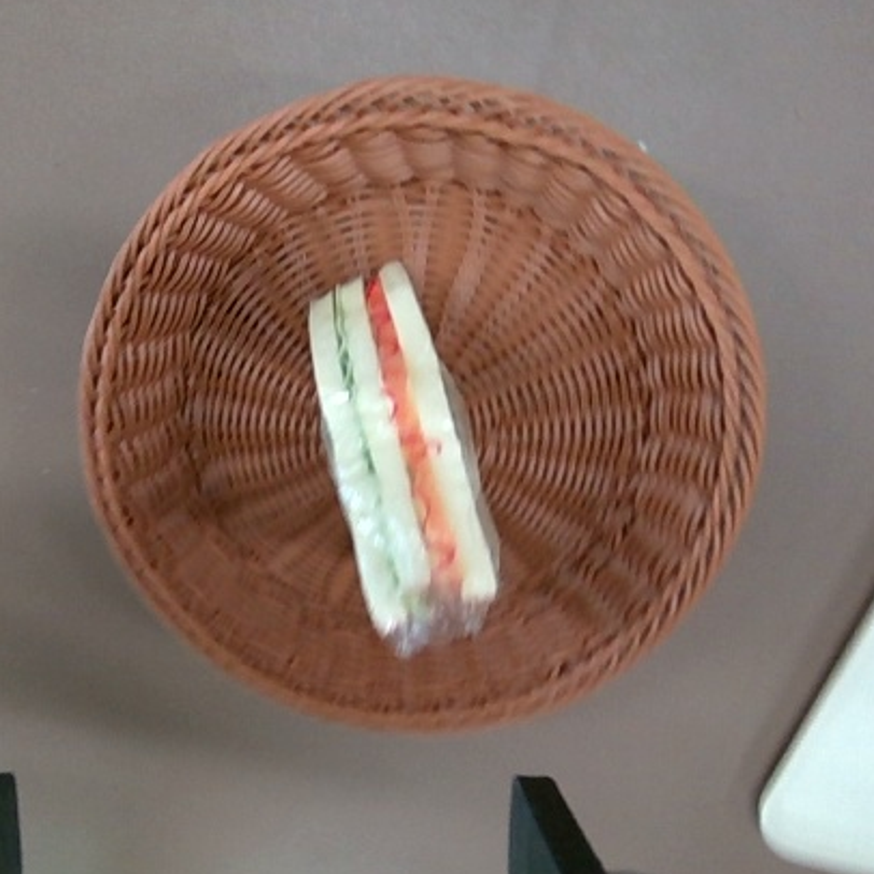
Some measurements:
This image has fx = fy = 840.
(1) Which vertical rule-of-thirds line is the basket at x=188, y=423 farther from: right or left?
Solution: right
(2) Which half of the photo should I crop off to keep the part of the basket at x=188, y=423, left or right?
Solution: right
